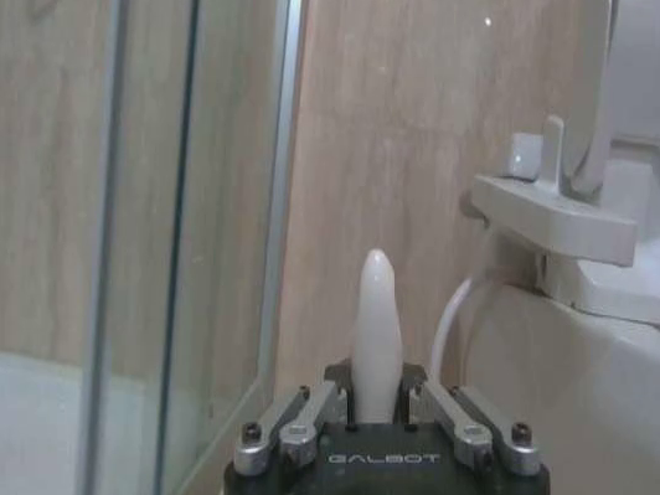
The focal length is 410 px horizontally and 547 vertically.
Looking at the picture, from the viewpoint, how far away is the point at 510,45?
0.75 meters

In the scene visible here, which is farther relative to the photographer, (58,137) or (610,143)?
(58,137)

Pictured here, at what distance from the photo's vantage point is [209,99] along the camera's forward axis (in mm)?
491

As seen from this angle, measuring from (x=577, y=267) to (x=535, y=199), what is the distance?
0.11 m

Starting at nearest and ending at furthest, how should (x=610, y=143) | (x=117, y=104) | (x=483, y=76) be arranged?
1. (x=117, y=104)
2. (x=610, y=143)
3. (x=483, y=76)

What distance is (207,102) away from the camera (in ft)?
1.60

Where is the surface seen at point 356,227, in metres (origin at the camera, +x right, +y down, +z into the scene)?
(0.052, -0.029, 0.795)

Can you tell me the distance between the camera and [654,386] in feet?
0.95

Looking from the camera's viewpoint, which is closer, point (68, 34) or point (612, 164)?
point (612, 164)

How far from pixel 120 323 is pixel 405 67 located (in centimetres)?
60.1

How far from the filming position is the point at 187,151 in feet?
1.47

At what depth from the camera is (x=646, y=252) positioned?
1.399ft

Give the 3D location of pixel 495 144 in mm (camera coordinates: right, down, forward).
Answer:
(320, -149, 764)

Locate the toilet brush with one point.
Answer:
[376,334]

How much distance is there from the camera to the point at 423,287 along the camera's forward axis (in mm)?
781

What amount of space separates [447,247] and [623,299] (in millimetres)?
400

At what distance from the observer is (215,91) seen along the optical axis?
1.663ft

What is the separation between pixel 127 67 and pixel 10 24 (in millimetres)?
685
